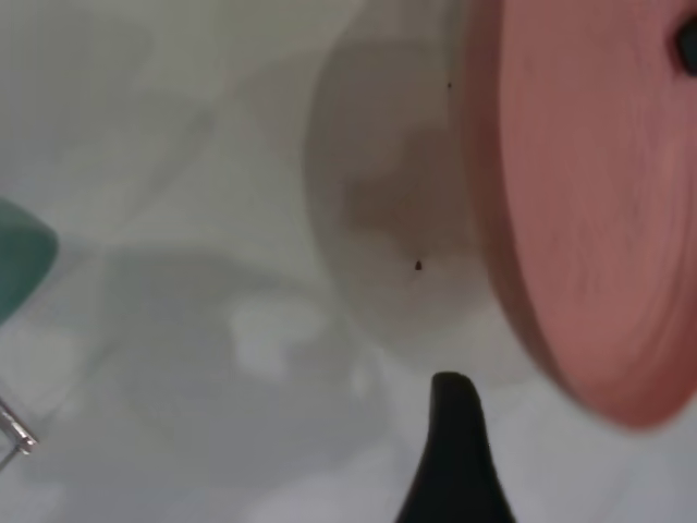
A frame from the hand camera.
Camera-to-surface at (378, 339) range? Answer in a sentence.
The depth is 0.312 metres.
Measure the surface at (558, 424) to the surface at (452, 157), straight line. Tell me briefly.
0.145 metres or so.
From the surface at (393, 429), how far is the surface at (125, 304)? Tell me briefly.
Looks like 0.132 metres.
